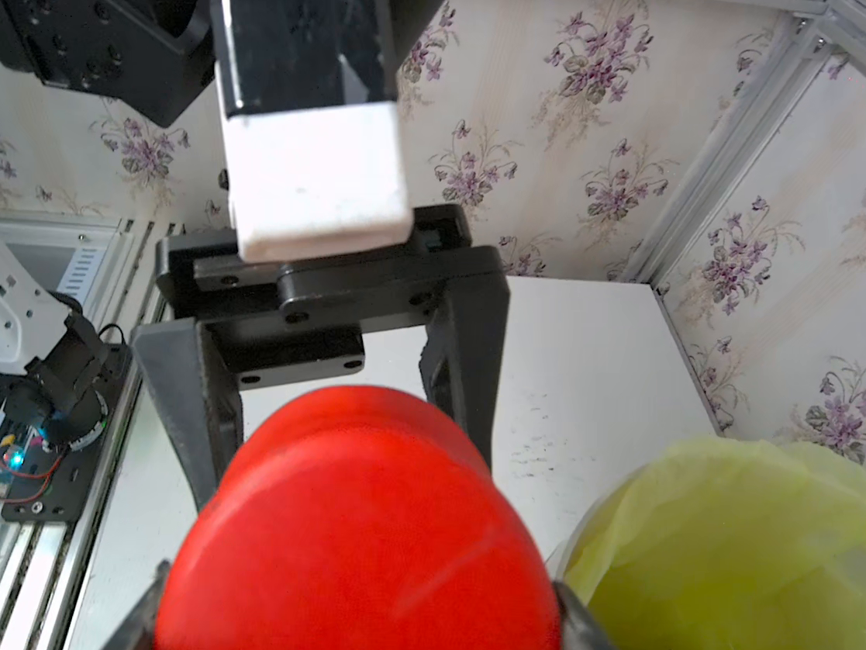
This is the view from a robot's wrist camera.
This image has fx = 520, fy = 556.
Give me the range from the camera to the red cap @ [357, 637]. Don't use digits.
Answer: Seven centimetres
